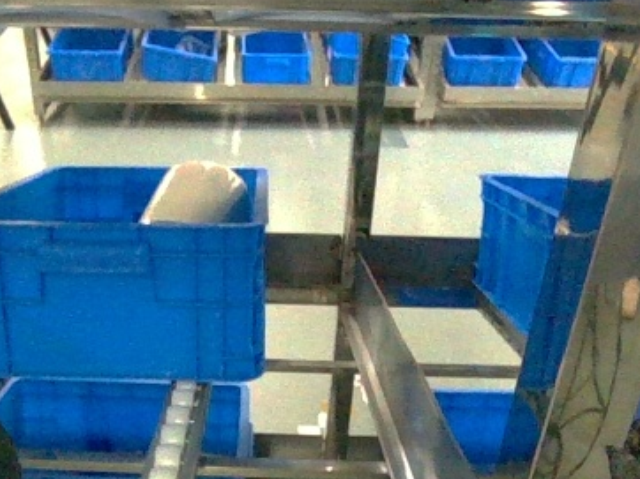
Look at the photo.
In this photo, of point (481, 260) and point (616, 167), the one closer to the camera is point (616, 167).
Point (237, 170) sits 40.9 in from the camera.
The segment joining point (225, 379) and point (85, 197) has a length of 18.3 in.
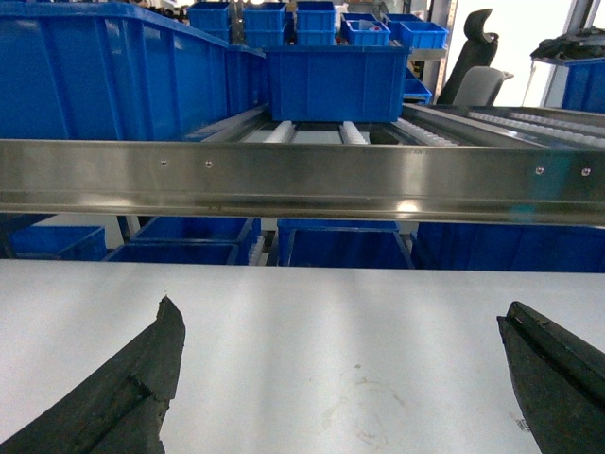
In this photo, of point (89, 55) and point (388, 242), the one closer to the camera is point (89, 55).
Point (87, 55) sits 17.3 in from the camera.
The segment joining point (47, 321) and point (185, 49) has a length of 17.4 in.
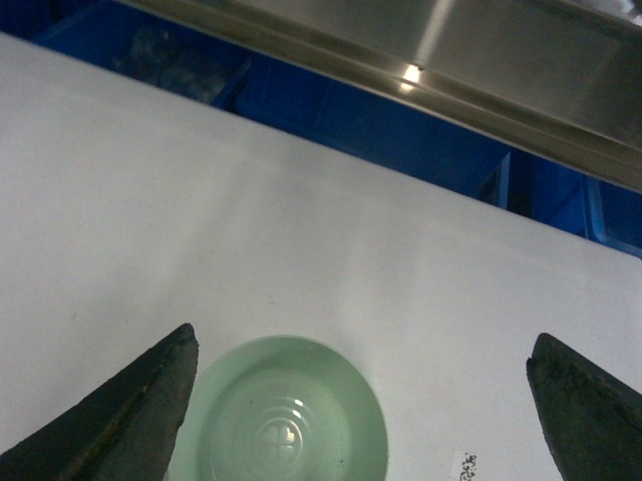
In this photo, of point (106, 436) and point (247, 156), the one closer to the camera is point (106, 436).
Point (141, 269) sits 11.4 in from the camera.
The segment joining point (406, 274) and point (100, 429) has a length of 11.2 in.
